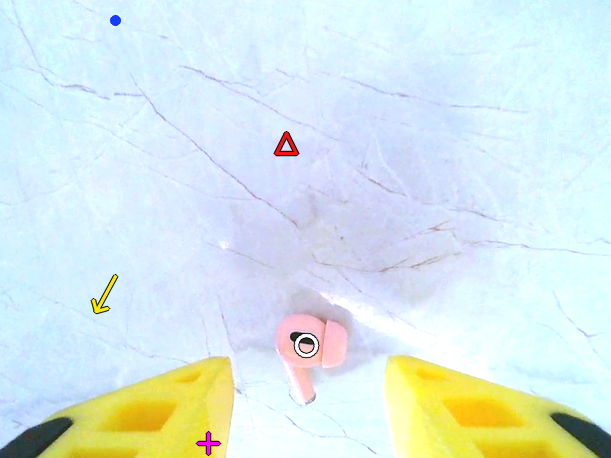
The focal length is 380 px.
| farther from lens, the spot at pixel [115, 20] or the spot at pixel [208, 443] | spot at pixel [115, 20] |
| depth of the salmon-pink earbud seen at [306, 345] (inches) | 4 |
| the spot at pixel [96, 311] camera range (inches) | 6 |
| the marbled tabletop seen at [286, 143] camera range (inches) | 4 |
